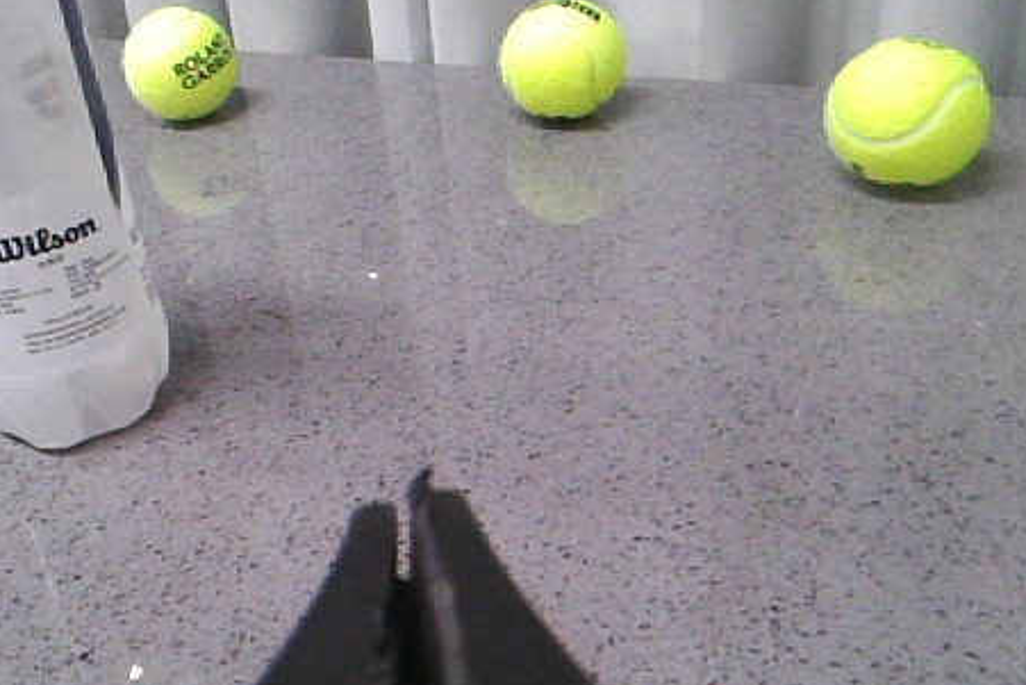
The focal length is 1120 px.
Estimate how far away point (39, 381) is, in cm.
39.4
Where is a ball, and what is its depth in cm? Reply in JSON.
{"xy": [906, 108], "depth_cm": 48.4}
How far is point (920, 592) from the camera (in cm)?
31.6
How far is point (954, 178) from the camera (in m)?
0.525
